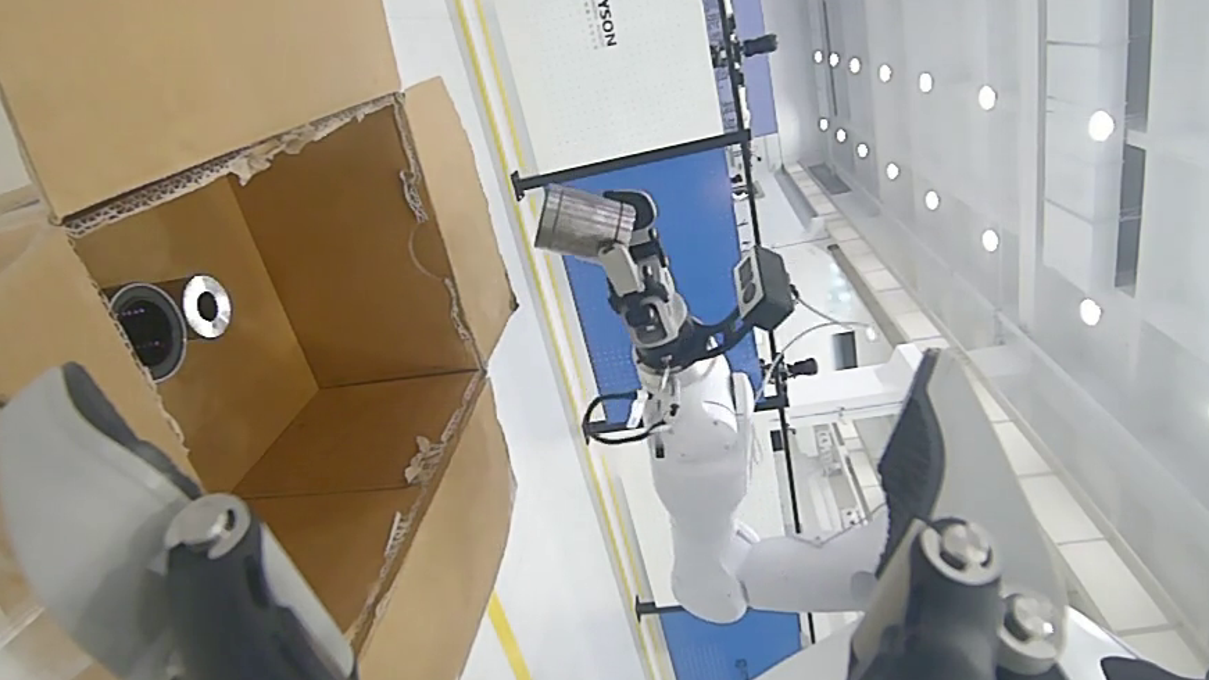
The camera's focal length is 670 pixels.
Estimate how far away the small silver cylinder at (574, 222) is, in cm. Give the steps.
True size ≈ 7.1 cm
Edge pixels: (541, 215), (630, 235)
Size in the image = √((630 − 541)² + (235 − 215)²) = 91 px
Distance = focal length × true size ÷ size in the image = 670 × 7.1 ÷ 91 = 52.3 cm
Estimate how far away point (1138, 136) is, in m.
4.981
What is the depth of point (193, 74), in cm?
24.7
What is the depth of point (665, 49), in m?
2.855
